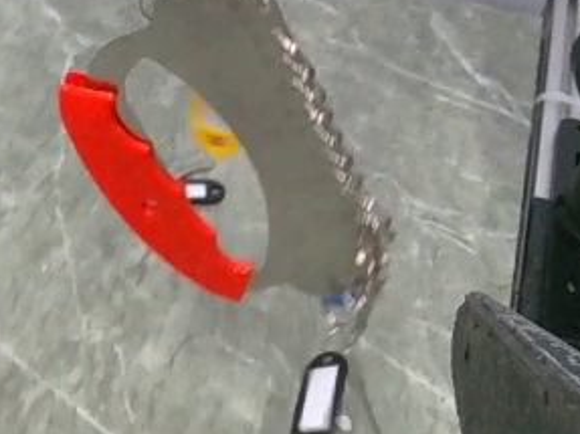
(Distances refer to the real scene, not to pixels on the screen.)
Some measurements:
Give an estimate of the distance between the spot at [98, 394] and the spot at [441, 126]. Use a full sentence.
Taking depth into account, the spot at [98, 394] and the spot at [441, 126] are 30.6 cm apart.
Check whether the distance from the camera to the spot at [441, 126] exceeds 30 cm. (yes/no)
yes
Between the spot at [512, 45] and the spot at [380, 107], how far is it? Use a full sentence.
The spot at [380, 107] and the spot at [512, 45] are 14.8 cm apart.
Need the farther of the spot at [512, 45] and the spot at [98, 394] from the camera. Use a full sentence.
Between the spot at [512, 45] and the spot at [98, 394], the more distant from the lens is the spot at [512, 45].
